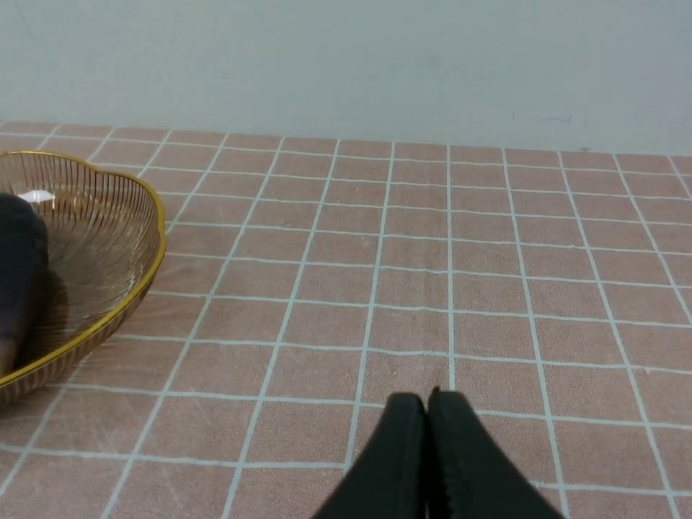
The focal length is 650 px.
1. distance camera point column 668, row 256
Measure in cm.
43.8cm
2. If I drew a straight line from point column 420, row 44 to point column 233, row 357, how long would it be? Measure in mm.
301mm
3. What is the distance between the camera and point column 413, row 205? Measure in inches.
19.6in
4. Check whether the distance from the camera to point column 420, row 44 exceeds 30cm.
yep
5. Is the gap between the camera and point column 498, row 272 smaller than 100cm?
yep
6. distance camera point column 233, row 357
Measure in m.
0.362m
